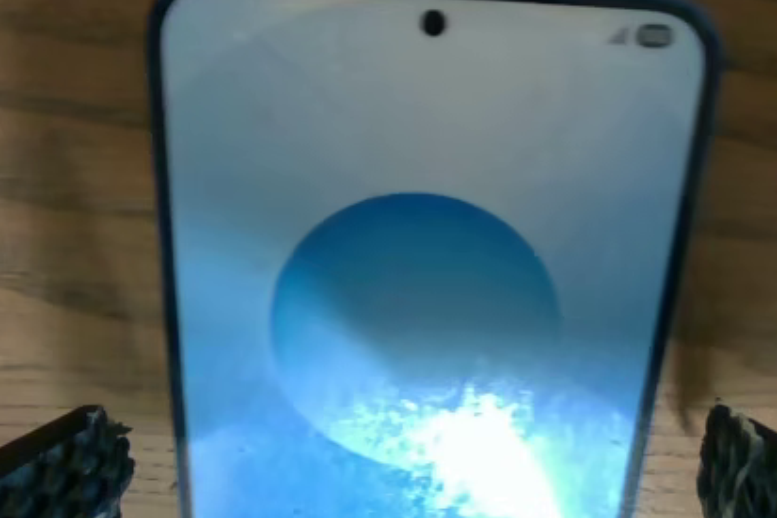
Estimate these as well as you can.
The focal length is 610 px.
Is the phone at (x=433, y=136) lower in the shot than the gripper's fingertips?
no
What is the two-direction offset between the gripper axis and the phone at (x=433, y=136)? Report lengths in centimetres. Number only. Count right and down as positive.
(0.3, -4.7)
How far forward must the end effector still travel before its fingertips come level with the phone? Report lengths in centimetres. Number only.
1.3
